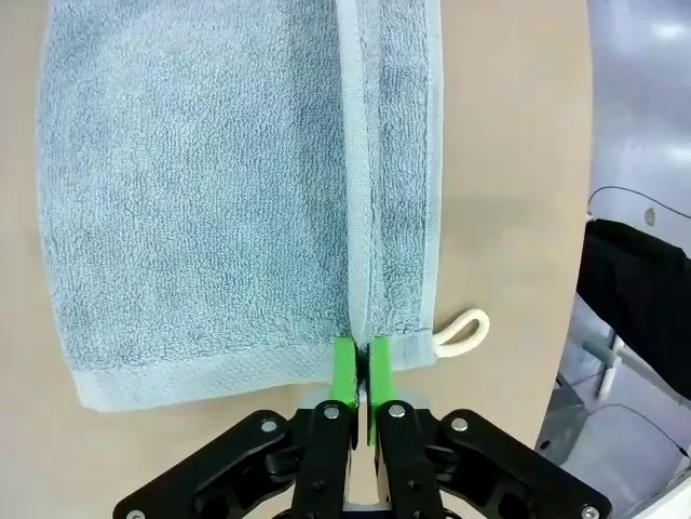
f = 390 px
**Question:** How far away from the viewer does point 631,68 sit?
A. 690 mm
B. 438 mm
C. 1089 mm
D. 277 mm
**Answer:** C

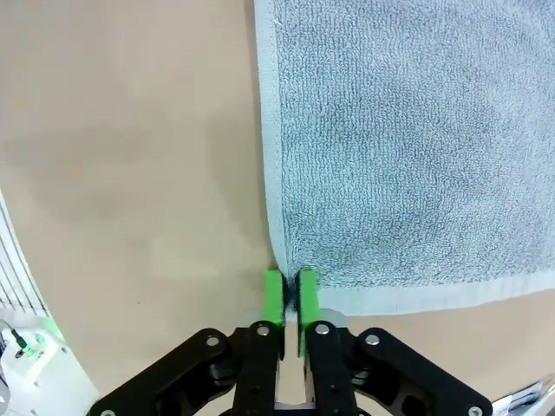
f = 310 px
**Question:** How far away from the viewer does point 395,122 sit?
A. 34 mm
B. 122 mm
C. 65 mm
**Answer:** B

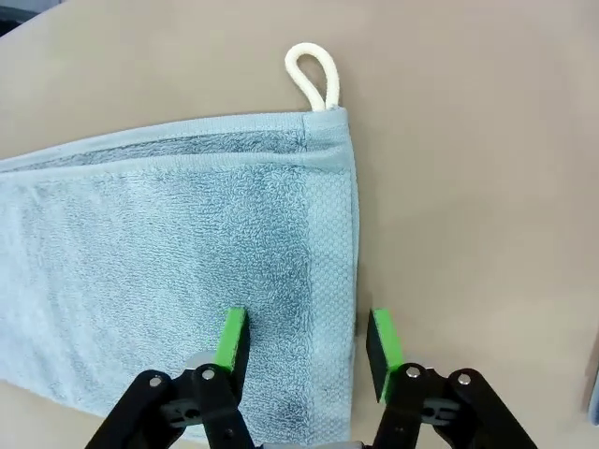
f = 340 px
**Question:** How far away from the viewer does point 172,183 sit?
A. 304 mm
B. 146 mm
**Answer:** B

